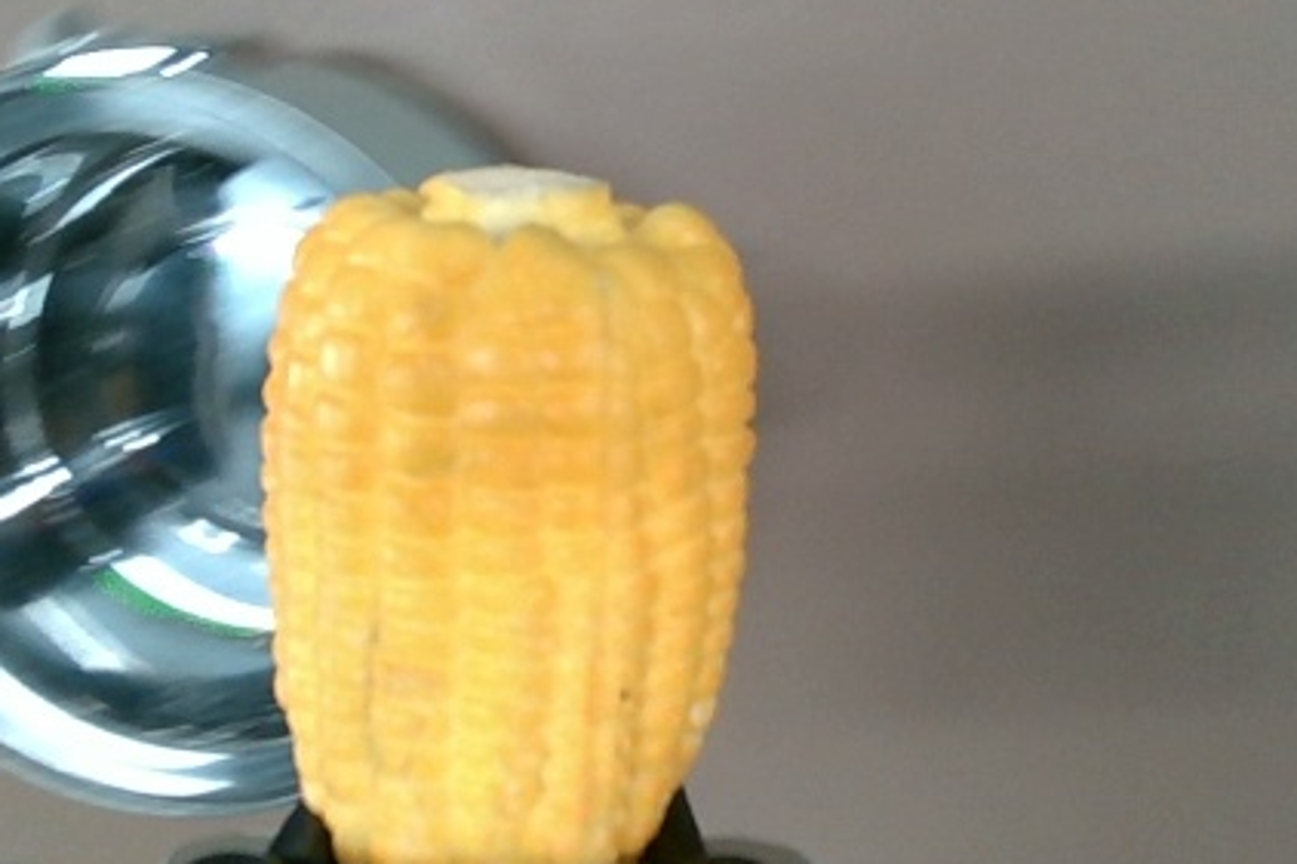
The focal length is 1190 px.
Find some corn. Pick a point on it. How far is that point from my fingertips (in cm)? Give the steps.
Where the fingertips would meet: at (513, 791), depth ≈ 16.4 cm
Corn: at (511, 392), depth ≈ 10.7 cm
Ahead = object depth − fingertip depth = 10.7 − 16.4 = -5.7 cm
Right of the fingertips ≈ 0.4 cm
Down from the fingertips ≈ -5.7 cm
Total distance = √(ahead² + right² + down²) = √((-5.7)² + 0.4² + (-5.7)²) = 8.1 cm
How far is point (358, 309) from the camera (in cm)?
11.1
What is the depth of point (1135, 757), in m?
0.471
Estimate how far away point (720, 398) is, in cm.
11.8
